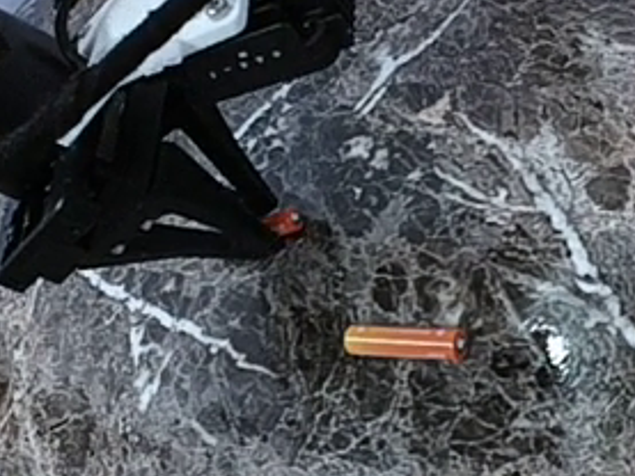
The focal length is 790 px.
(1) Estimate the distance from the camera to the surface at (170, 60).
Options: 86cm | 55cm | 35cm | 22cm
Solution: 22cm
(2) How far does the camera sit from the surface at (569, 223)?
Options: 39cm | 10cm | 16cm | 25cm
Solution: 25cm
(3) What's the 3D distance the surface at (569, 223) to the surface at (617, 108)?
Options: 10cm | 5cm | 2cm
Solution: 5cm
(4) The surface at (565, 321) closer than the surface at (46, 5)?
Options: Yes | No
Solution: Yes
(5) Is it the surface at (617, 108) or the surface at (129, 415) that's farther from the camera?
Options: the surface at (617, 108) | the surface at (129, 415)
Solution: the surface at (129, 415)
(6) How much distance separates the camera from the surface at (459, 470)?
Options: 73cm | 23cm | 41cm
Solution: 23cm
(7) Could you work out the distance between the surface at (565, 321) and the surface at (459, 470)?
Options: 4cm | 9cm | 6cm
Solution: 6cm
